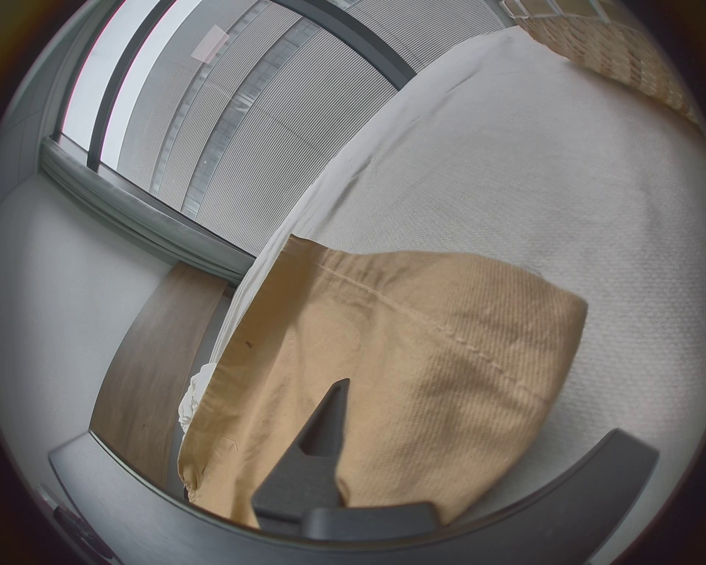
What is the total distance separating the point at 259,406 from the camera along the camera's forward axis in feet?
0.445

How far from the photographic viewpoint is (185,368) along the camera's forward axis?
0.697 meters

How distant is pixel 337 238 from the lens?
0.710ft

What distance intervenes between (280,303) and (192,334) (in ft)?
3.485

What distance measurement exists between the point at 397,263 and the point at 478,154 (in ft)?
0.328

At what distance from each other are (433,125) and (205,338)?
4.089 feet

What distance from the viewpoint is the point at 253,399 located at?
0.155m

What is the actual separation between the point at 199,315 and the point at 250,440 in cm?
113.9

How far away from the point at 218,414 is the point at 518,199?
11.99 inches

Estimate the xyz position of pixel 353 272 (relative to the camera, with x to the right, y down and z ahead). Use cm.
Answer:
(0.1, -0.8, 13.3)

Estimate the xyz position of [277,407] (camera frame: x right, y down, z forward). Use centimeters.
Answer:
(-5.6, 9.3, 12.2)

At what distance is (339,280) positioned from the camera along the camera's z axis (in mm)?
143

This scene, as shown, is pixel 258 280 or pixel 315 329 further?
pixel 258 280

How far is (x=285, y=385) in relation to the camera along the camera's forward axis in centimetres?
12.9

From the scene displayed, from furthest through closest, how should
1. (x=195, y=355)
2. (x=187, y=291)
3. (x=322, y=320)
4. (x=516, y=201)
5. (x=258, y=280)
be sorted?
(x=187, y=291)
(x=195, y=355)
(x=258, y=280)
(x=322, y=320)
(x=516, y=201)

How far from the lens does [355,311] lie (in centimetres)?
11.8

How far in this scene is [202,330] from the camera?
87.9cm

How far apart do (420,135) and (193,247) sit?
1.309 m

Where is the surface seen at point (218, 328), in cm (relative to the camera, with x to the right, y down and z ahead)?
(-78.6, 26.3, 96.5)

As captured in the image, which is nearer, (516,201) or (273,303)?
(516,201)

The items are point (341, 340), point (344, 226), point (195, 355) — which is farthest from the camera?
point (195, 355)

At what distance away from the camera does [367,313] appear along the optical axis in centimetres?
11.0
